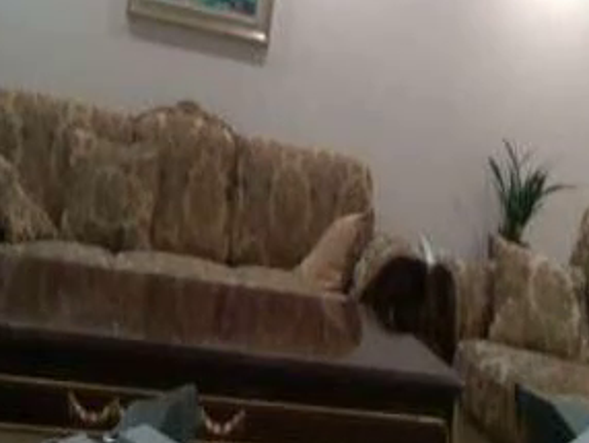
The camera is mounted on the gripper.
Q: How far does the table at pixel (114,343) lie from the point of view of this shot, in feet? Roughly is fine.
A: 6 feet
Q: which one is more distant the surface at (489,266) or the surface at (5,29)
A: the surface at (5,29)
Q: Judging by depth only, is the surface at (493,353) nearer to the viewer than the surface at (312,427)? (yes/no)
A: no
